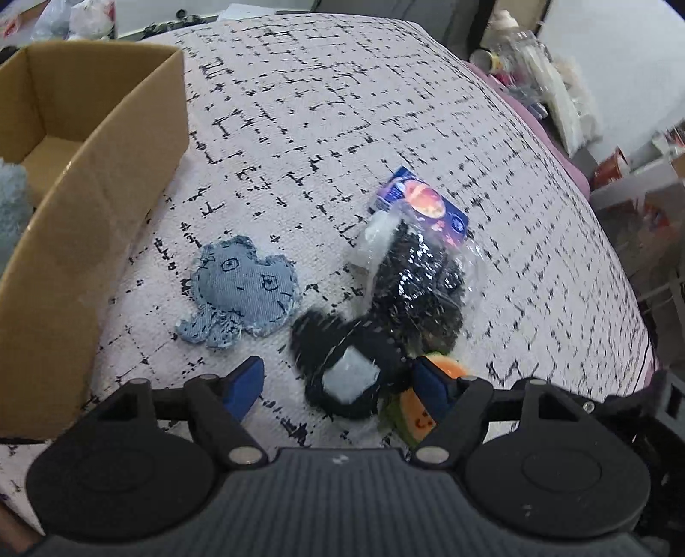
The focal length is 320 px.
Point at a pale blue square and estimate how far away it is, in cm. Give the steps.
Position in the image: (343, 373)
Edges: (331, 396), (367, 359)
Span in pixels = √((367 − 331)² + (396 − 359)²) = 52 px
True span ≈ 2.4 cm
Distance from the camera = focal length × true span / span in pixels = 320 × 2.4 / 52 = 14.8 cm
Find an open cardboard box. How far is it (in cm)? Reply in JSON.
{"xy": [86, 172], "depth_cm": 8.5}
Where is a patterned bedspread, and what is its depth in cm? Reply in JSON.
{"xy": [343, 129], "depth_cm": 25.5}
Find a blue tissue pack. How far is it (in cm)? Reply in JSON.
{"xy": [424, 206], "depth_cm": 22.0}
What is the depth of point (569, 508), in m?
0.035
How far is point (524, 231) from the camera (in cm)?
28.8
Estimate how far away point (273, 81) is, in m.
0.250
